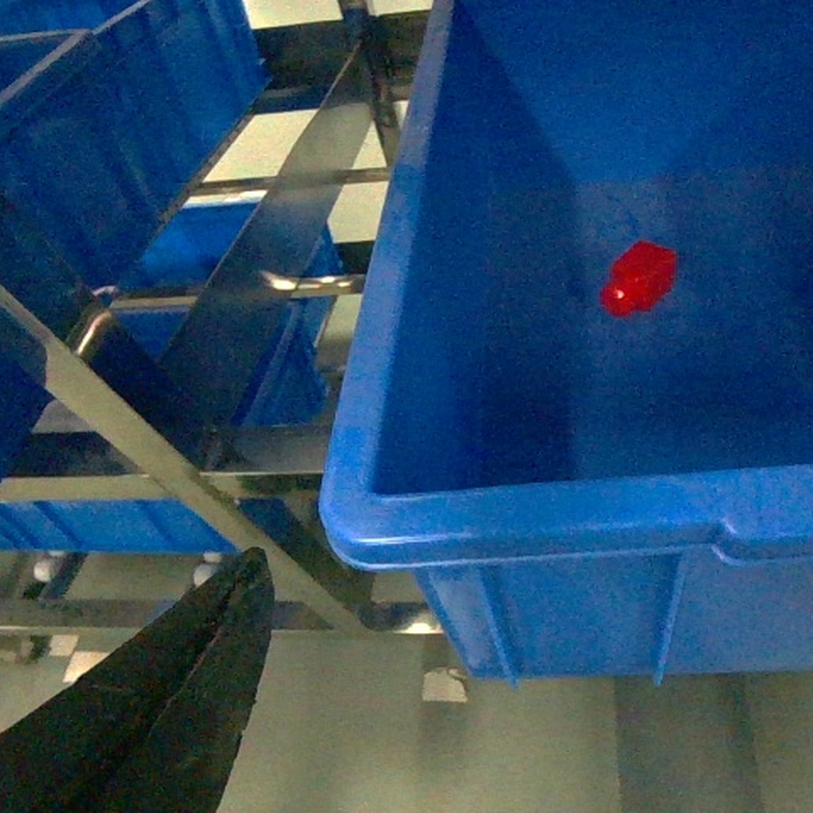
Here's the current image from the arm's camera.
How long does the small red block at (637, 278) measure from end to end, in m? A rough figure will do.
That's around 0.07 metres.
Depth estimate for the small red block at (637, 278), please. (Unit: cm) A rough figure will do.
I'd estimate 49 centimetres.
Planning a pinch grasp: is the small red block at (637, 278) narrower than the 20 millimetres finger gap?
No
